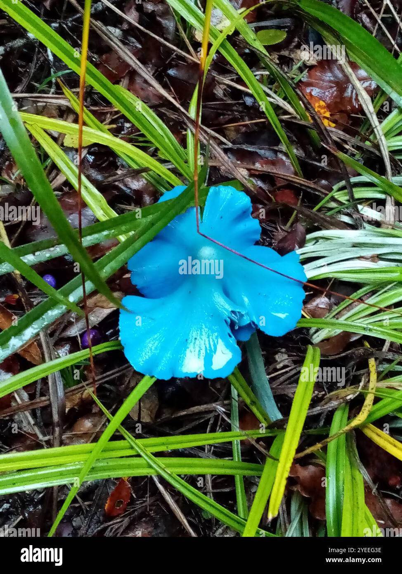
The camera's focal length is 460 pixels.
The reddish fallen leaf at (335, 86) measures 1.5 cm across.
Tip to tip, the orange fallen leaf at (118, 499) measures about 1.0 cm.
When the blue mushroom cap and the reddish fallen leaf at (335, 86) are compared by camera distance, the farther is the reddish fallen leaf.
